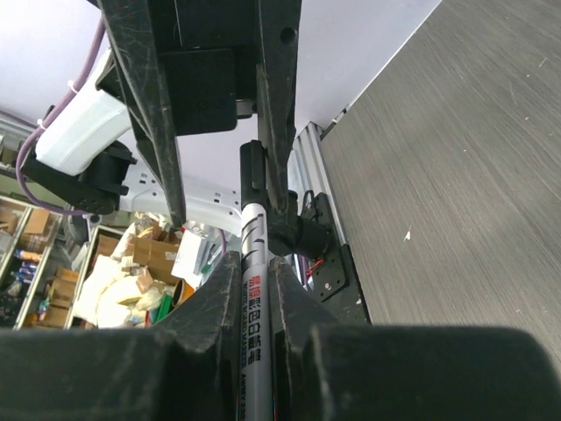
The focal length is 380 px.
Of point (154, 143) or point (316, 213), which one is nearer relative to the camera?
point (154, 143)

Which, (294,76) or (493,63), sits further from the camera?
(493,63)

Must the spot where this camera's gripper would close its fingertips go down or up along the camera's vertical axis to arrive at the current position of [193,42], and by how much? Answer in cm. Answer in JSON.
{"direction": "up", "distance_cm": 10.4}

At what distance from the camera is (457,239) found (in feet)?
1.469

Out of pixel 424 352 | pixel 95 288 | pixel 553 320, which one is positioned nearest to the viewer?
pixel 424 352

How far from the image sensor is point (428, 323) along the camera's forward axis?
0.444 metres

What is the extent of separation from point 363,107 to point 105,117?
47.6 centimetres

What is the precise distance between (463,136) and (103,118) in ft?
1.389

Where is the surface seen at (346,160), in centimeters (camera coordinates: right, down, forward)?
(11.8, -9.0, 68.9)

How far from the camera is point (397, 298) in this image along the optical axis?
492mm

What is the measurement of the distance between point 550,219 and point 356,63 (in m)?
0.493

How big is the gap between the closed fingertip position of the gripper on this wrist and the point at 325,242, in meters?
0.488

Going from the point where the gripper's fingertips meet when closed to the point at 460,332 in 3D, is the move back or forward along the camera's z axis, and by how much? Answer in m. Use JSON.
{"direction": "back", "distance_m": 0.114}

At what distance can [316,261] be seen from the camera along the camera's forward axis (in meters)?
0.642

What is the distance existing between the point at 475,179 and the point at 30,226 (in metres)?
4.358

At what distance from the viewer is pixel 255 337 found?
0.110 metres

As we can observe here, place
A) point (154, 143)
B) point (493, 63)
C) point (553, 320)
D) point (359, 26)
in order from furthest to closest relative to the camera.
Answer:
point (359, 26) > point (493, 63) > point (553, 320) > point (154, 143)

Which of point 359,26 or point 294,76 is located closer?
point 294,76

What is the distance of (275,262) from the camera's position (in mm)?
129

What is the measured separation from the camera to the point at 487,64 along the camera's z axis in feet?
1.622

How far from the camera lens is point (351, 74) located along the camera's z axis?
0.767m

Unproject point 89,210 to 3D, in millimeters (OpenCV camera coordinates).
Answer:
(-245, 0, 477)

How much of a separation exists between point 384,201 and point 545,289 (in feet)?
0.825

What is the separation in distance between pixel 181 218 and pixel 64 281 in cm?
411.2

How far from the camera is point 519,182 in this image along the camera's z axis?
1.340 feet

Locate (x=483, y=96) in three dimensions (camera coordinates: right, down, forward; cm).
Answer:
(25.4, -14.2, 48.3)

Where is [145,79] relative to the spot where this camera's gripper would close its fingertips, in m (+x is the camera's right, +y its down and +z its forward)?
(-0.051, -0.078, 0.016)
